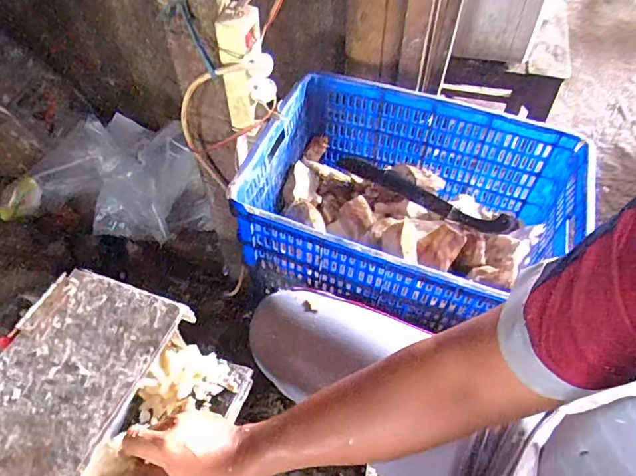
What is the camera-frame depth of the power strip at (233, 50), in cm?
68.5
